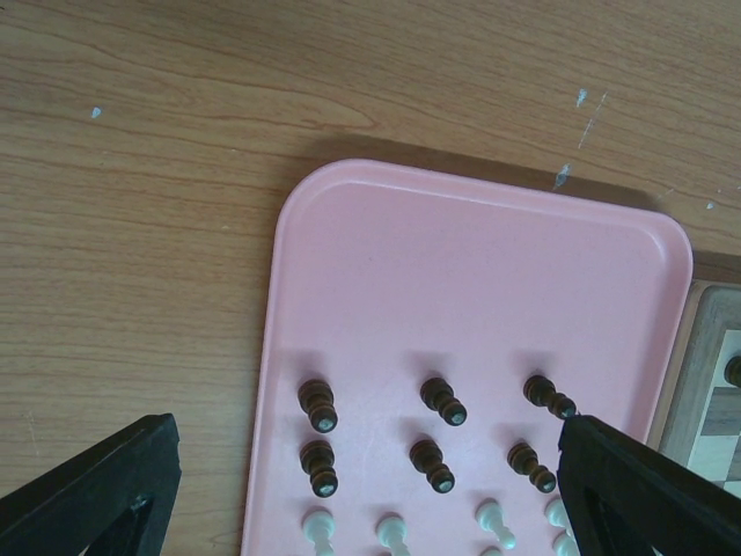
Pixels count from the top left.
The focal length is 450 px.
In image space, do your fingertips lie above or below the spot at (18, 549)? above
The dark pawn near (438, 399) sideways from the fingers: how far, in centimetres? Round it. 3 to the right
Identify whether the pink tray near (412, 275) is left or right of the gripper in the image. right
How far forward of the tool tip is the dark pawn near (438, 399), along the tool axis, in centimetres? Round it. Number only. 10
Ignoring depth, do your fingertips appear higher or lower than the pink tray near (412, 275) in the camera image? lower
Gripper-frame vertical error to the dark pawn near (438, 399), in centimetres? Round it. 7 down
